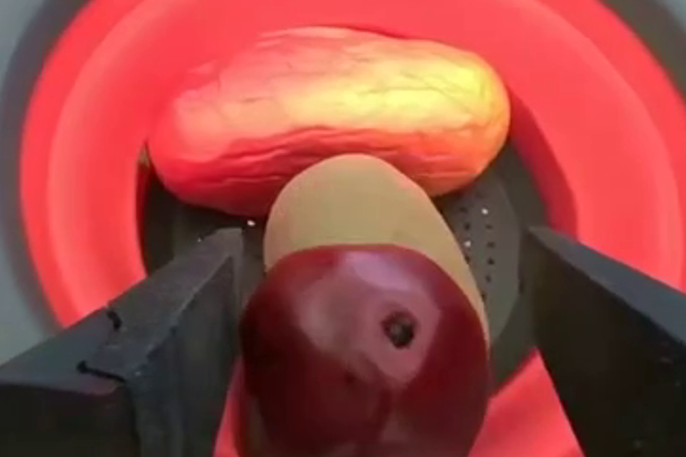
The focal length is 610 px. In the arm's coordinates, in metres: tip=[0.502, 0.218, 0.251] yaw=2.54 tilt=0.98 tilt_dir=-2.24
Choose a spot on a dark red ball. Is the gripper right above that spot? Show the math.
Dark red ball: pixel (363, 361)
Where the gripper would land: (378, 249)
Offset right in the picture ≈ -0.005 m
Offset up in the picture ≈ -0.021 m
Picture right, in the arm's axes = (cos(yaw), sin(yaw)) = (cos(2.54), sin(2.54)) = (-0.824, 0.566)
Picture up, in the arm's axes = (-sin(yaw), cos(yaw)) = (-0.566, -0.824)
Move = offset right * picture right + offset up * picture up = -0.005 * (-0.824, 0.566) + (-0.021) * (-0.566, -0.824) = (0.016, 0.014) m
Target = tip + move = (0.502, 0.218) + (0.016, 0.014) = (0.518, 0.232) m
Distance to move = sqrt(0.016^2 + 0.014^2) = 0.021 m
Lined up (within 0.02 m)? 0.021 >= 0.02, so no
